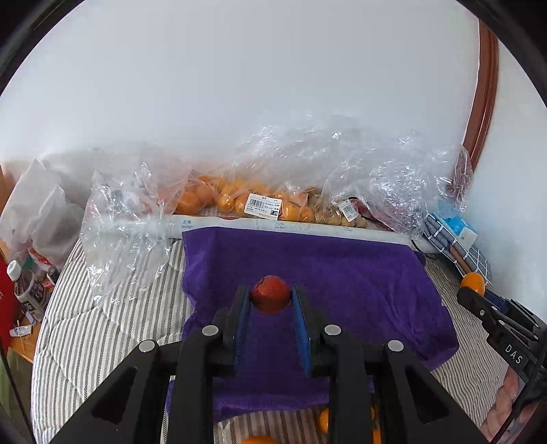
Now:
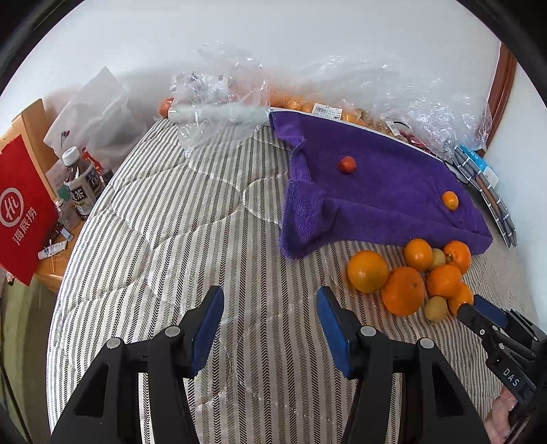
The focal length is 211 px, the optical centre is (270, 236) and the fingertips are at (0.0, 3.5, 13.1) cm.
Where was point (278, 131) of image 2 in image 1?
[188, 264]
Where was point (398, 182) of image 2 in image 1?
[341, 302]
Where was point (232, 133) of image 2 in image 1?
[147, 259]
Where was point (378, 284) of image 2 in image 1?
out of view
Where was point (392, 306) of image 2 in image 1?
out of view
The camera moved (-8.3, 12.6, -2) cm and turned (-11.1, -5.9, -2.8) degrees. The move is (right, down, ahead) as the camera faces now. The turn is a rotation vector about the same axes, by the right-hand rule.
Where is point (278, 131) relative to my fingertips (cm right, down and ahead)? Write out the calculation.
Match in image 1: (188, 264)
Lens distortion: too large to triangulate
Depth by eye ≈ 26.0 cm
Right of the camera ≈ 1.1 cm
Down from the camera ≈ -14.3 cm
Offset = (right, down, depth) - fingertips = (1.1, -14.3, 26.0) - (0.0, 3.5, 13.1) = (1.1, -17.8, 12.9) cm
Between the fingers? no
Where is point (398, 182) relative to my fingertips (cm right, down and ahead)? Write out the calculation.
Match in image 1: (341, 302)
Lens distortion: too large to triangulate
Depth by eye ≈ 26.5 cm
Right of the camera ≈ 19.2 cm
Down from the camera ≈ -8.2 cm
Offset = (right, down, depth) - fingertips = (19.2, -8.2, 26.5) - (0.0, 3.5, 13.1) = (19.2, -11.7, 13.4) cm
Between the fingers? no
